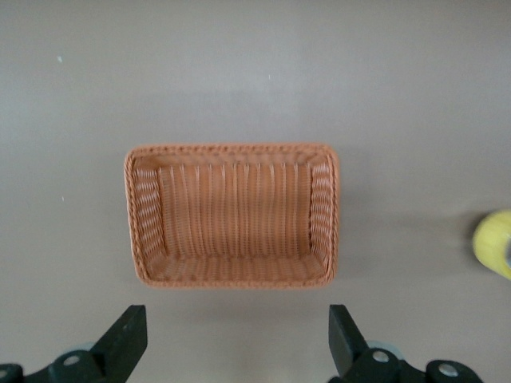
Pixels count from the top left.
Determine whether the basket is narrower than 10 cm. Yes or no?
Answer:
No.
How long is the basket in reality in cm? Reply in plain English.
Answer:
Looks like 33.7 cm.
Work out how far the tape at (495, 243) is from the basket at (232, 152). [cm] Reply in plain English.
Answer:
Around 45.4 cm, point to point.
